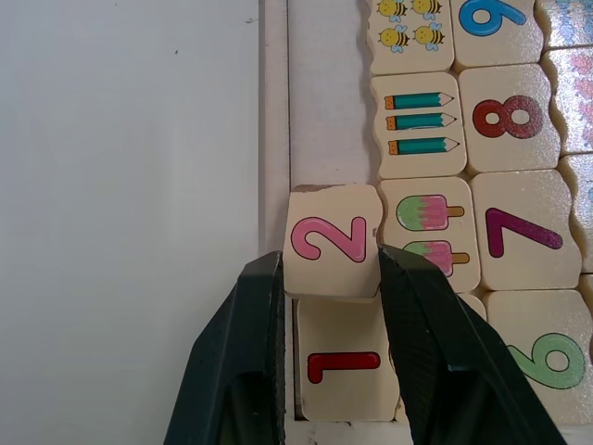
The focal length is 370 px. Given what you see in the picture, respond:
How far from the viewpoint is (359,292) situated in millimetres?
95

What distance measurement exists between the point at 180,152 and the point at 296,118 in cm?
4.4

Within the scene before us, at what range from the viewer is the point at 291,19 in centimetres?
13.5

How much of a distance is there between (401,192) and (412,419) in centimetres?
6.6

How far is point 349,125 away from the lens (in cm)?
12.4

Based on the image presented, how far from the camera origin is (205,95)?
0.135 meters

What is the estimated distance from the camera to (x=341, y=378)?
10.8cm

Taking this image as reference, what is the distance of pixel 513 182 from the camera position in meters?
0.112

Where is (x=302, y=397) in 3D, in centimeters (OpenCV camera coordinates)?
(0.2, 5.3, 10.9)

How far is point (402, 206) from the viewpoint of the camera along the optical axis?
11.5 centimetres

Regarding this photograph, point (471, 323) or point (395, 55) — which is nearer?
point (471, 323)

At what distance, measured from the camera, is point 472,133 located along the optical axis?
0.117 m

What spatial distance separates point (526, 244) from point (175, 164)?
0.118 meters

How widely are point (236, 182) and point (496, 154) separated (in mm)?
85

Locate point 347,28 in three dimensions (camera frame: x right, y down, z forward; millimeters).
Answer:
(19, -70, 131)

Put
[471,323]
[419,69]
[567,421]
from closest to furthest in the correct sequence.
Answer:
[471,323] < [567,421] < [419,69]

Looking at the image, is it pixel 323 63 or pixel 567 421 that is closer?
pixel 567 421

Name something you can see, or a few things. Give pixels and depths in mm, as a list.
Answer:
- puzzle board (274,139): 127 mm
- ice-lolly tile (428,228): 113 mm
